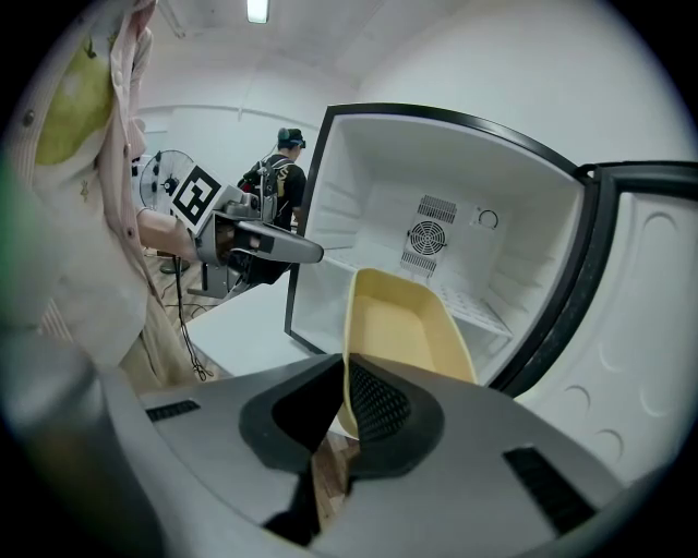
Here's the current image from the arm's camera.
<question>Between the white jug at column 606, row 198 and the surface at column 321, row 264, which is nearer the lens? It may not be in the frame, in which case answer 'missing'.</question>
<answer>missing</answer>
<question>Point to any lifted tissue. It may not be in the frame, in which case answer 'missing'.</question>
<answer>missing</answer>
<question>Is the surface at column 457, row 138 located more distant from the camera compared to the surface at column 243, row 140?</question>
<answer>no</answer>
